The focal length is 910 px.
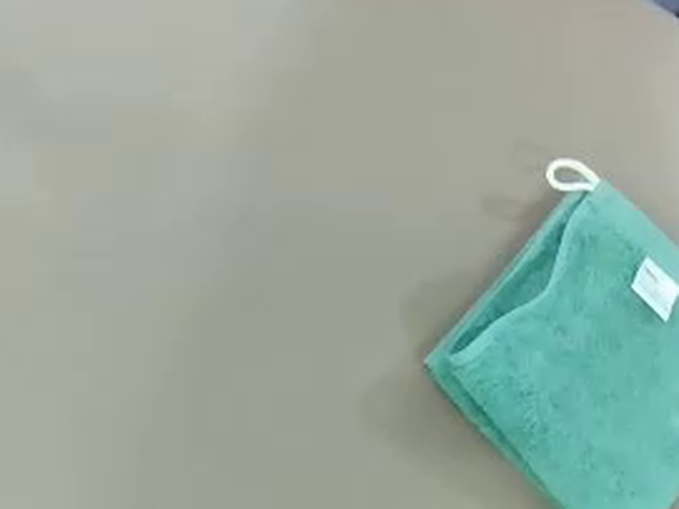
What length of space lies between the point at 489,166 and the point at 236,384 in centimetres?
21.0

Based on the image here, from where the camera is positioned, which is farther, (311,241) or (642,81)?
(642,81)

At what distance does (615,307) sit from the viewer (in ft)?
1.744

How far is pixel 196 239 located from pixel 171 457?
129 millimetres

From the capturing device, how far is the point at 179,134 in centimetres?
54.6

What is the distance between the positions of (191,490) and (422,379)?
5.87 inches

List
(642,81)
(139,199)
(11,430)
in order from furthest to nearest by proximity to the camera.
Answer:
(642,81) → (139,199) → (11,430)

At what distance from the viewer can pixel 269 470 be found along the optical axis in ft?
1.650

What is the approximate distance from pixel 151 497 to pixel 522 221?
0.281 metres

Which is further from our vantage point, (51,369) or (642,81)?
(642,81)

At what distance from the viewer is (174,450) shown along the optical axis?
49.8 cm

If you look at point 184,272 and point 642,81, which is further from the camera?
point 642,81

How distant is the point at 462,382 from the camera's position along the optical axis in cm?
49.2

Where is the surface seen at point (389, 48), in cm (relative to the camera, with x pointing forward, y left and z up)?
(58.1, -3.3, 13.4)

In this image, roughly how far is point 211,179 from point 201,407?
13.7cm

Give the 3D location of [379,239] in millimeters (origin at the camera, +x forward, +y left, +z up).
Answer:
(547, -24, 9)

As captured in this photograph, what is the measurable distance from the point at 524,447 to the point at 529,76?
248mm

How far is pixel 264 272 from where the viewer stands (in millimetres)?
532

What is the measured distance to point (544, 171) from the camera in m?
0.575

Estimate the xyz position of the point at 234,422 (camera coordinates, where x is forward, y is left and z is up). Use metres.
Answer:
(0.507, 0.060, -0.095)

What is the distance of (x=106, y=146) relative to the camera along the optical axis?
53.8 cm

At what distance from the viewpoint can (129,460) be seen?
0.493 metres

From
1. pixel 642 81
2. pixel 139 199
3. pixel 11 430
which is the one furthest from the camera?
pixel 642 81
